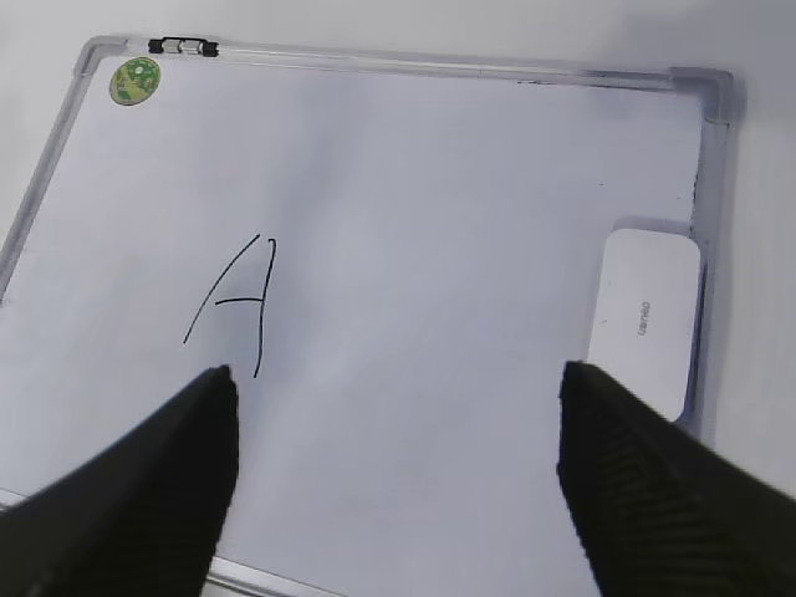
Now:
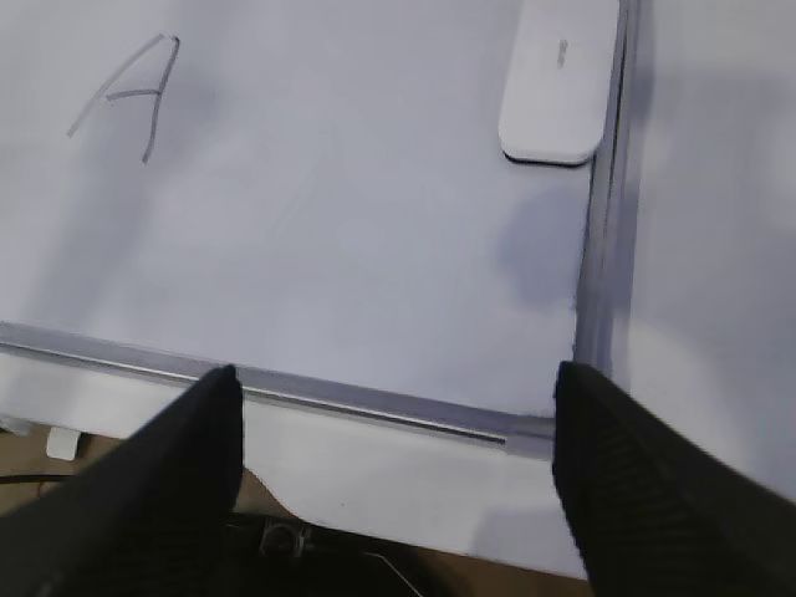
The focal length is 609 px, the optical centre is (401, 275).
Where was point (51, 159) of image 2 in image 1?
[170, 366]
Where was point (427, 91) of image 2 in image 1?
[511, 321]
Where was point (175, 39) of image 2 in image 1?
[272, 240]
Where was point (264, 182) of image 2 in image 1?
[363, 408]
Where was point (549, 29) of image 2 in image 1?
[631, 283]
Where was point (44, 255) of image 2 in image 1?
hidden
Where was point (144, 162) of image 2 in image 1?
[255, 376]
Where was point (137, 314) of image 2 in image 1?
[258, 537]
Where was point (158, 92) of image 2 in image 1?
[261, 300]
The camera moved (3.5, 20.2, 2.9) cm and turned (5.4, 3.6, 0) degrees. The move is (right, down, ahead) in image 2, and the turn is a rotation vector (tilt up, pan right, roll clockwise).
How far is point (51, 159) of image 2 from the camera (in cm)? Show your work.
In image 1: (170, 366)
Lens distortion: small
Without the rotation = (170, 366) rotated by (-5.4, -3.6, 0) degrees = (120, 429)
Disparity in y = 429 - 159 = 270 px
Pixels from centre = 429 - 275 = 154 px
Depth = (focal length × move down - pixels from centre × move ahead) / disparity = (609 × 20.2 - 154 × 2.9) / 270 = (12301.8 - 446.6) / 270 = 11855.2 / 270 = 43.9 cm
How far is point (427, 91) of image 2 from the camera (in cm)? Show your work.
In image 1: (511, 321)
Lens distortion: small
Without the rotation = (511, 321) rotated by (-5.4, -3.6, 0) degrees = (473, 379)
Disparity in y = 379 - 91 = 288 px
Pixels from centre = 379 - 275 = 104 px
Depth = (focal length × move down - pixels from centre × move ahead) / disparity = (609 × 20.2 - 104 × 2.9) / 288 = (12301.8 - 301.6) / 288 = 12000.2 / 288 = 41.7 cm
